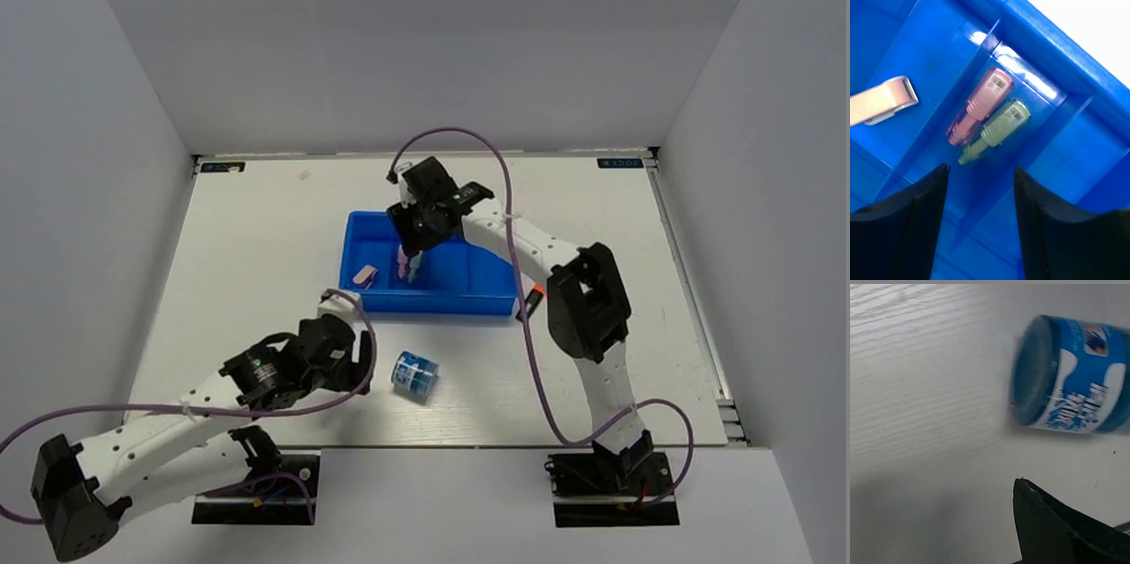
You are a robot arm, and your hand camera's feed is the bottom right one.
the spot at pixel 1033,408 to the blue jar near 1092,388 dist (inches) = 1.2
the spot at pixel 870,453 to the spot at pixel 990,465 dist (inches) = 3.2
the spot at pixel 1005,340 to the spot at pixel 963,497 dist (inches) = 4.3
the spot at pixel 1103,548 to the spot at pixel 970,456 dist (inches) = 6.5
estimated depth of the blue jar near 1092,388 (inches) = 7.3
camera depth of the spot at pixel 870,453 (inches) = 8.6
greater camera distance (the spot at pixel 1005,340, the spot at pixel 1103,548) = spot at pixel 1005,340
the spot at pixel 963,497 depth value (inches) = 9.5
